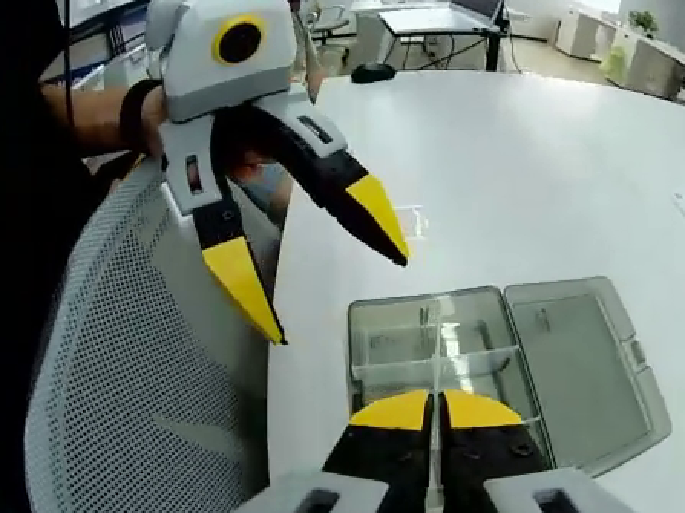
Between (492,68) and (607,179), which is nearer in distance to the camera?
(607,179)

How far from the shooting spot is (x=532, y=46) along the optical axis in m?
3.24

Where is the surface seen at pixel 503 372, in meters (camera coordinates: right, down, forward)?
(0.120, 0.093, 0.218)

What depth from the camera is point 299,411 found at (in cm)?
23.9

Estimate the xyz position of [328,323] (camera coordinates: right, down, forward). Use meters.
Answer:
(-0.014, 0.060, 0.286)

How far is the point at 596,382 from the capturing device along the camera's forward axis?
0.18 m

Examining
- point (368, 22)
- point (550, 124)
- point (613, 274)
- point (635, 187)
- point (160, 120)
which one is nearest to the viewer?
point (160, 120)

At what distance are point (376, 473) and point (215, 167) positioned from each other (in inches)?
5.73

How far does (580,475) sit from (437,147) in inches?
17.90

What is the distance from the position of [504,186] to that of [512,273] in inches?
5.54

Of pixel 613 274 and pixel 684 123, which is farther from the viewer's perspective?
pixel 684 123

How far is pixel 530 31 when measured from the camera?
3217 millimetres

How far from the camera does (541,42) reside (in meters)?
3.35

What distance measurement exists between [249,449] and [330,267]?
194 mm

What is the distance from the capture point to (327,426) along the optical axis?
227 millimetres

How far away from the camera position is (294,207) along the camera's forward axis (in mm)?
395

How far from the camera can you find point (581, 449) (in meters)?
0.16

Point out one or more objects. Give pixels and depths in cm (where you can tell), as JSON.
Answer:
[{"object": "thin clear divider", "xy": [434, 340]}, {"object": "white table", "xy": [567, 166], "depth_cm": 37.8}, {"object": "clear plastic fixture box", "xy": [402, 331]}, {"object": "white mesh chair", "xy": [123, 411]}]
